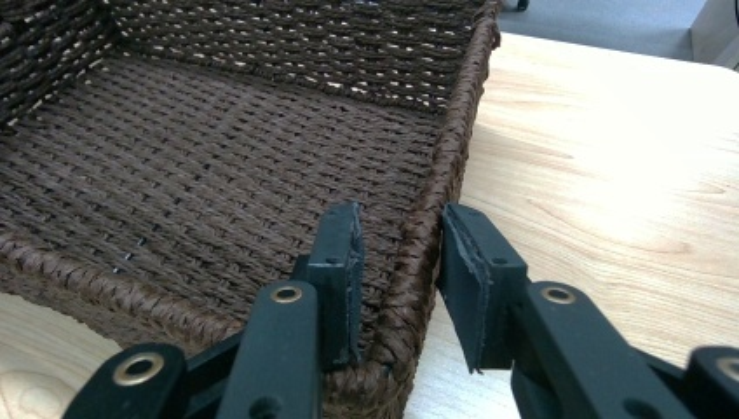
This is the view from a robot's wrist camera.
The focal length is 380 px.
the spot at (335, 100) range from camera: 13 in
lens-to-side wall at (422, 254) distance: 4 in
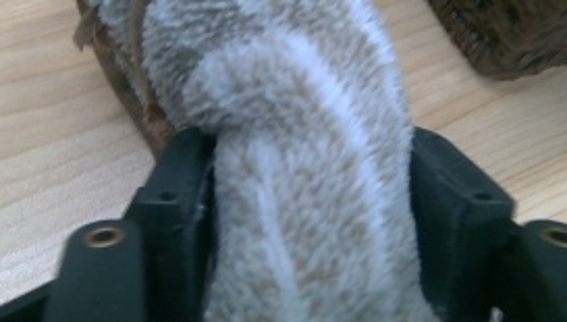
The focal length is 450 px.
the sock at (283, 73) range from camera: 3 in
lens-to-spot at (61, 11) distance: 6 in
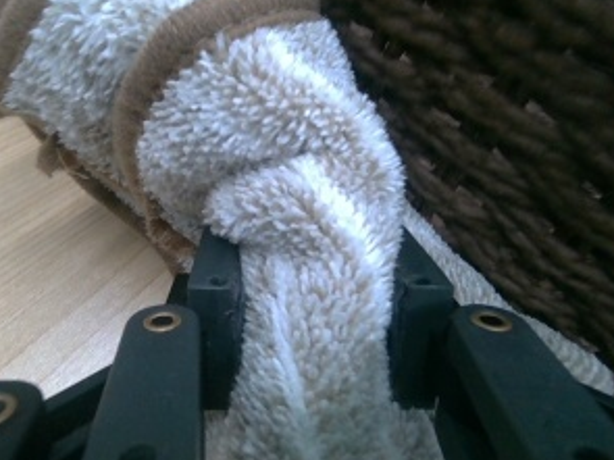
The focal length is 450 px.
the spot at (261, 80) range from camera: 3 in
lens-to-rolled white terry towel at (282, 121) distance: 3 in
